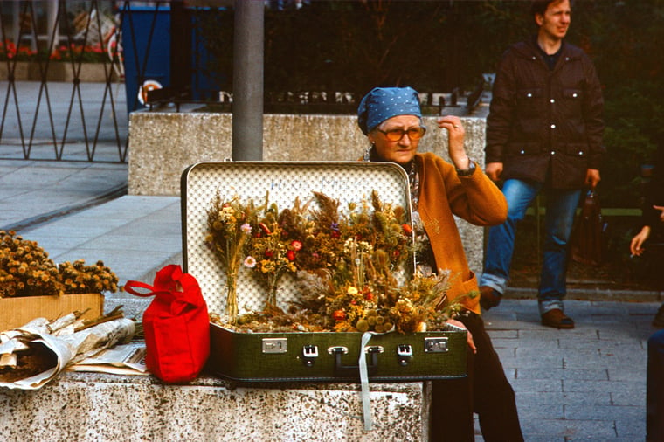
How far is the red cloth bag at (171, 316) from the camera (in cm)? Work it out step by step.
Endpoints: (157, 271), (189, 381)
Actual size ≈ 33.1 cm
Size in the image = √((189 − 157)² + (381 − 271)²) = 115 px
Focal length ≈ 1940 px
Depth = focal length × actual size / size in the image = 1940 × 33.1 / 115 = 558.4 cm
